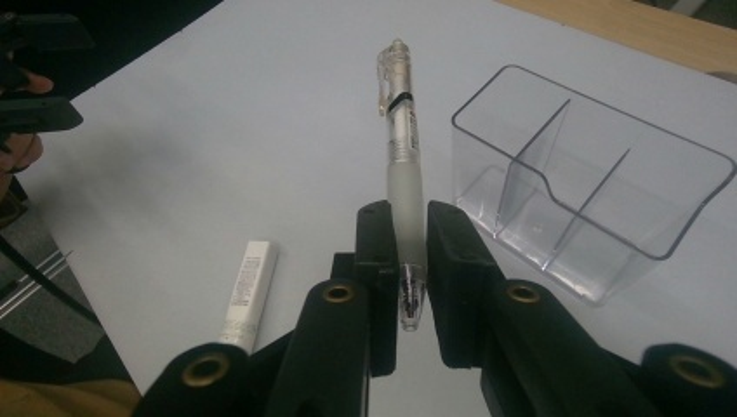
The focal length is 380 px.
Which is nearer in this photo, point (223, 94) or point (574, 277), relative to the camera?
point (574, 277)

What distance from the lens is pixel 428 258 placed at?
9.4 centimetres

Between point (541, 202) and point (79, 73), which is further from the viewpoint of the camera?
point (79, 73)

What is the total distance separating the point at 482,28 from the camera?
40.7cm

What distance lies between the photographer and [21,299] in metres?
1.159

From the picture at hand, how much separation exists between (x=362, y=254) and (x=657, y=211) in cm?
23.2

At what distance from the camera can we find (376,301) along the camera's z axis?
0.248 feet

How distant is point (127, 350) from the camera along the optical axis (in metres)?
0.289

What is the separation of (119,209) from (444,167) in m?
0.311

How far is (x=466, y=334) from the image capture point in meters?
0.077

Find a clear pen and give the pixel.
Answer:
[402,165]

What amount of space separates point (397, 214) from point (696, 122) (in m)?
0.337

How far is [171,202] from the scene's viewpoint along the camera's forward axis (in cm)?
35.7

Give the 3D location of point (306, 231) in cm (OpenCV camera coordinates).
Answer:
(-5.2, 2.0, 31.7)

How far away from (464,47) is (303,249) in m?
0.270

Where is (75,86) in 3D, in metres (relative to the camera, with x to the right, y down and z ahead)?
(-0.379, -0.158, 0.484)

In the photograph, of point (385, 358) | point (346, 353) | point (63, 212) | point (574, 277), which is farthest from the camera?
point (63, 212)

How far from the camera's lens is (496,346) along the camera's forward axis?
0.225 feet
